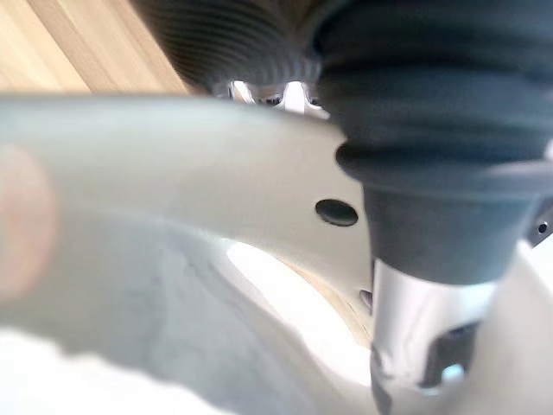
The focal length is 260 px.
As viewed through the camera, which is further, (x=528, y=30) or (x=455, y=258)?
(x=455, y=258)

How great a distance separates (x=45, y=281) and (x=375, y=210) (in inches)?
6.76

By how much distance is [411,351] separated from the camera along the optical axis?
0.091 m

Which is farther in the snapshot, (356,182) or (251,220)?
(251,220)

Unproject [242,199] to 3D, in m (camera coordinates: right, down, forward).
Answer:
(-0.023, -0.008, 0.137)

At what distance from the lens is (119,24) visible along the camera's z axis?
0.383 ft

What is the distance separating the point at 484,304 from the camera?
76mm

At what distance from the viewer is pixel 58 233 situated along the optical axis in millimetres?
142

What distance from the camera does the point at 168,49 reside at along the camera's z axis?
0.078 meters

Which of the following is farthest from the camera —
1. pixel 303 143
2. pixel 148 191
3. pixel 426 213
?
pixel 148 191

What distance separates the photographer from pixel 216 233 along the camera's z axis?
6.28 inches

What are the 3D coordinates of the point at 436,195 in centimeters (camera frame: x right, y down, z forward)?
(3.5, -0.4, 6.1)

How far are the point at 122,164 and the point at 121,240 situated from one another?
0.048 metres

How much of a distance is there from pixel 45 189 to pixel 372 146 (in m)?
0.165

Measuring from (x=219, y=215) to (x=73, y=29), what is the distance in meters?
0.105

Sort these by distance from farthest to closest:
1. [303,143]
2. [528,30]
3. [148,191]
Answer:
1. [148,191]
2. [303,143]
3. [528,30]

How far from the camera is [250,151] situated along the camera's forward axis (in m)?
0.118

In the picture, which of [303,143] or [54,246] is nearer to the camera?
[303,143]

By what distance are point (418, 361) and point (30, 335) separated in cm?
18.0

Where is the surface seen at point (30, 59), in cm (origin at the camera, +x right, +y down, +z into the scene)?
(-11.0, -6.7, 11.0)

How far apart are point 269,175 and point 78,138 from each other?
97 mm

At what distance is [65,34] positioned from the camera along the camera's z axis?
4.42 inches

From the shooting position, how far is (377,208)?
2.90 inches
